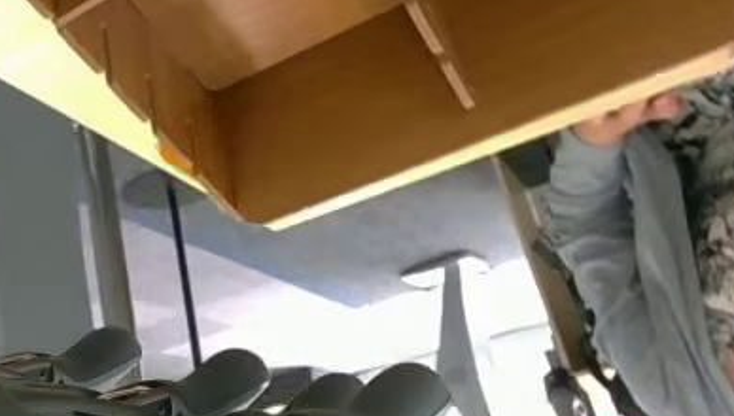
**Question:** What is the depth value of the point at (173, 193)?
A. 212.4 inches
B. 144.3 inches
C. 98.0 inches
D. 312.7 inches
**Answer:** C

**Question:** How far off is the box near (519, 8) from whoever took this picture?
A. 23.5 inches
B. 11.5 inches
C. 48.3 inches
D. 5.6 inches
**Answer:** B

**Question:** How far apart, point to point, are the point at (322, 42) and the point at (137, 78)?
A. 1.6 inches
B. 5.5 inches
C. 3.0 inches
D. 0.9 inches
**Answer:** C

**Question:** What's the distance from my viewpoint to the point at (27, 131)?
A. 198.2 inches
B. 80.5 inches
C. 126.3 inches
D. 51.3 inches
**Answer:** D

